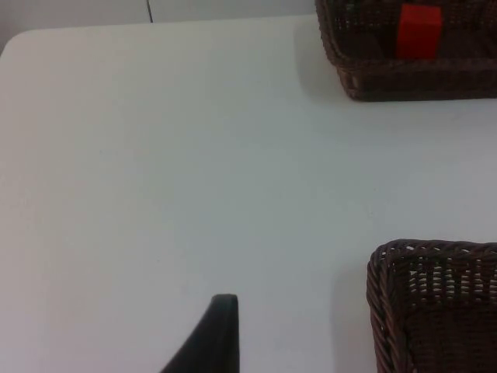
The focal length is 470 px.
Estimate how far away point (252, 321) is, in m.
0.42
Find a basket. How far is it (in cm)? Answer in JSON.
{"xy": [432, 289], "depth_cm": 41.4}
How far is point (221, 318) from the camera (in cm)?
10.1
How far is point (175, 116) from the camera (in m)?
0.60
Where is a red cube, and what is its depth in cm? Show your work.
Pixel: (420, 25)
Edge pixels: (398, 30), (440, 34)
Apparent size = sqrt((440 - 398)**2 + (34 - 30)**2) = 42 px
Real size ~ 5.1 cm
Distance from the camera = focal length * real size / apparent size = 470 * 5.1 / 42 = 57.1 cm
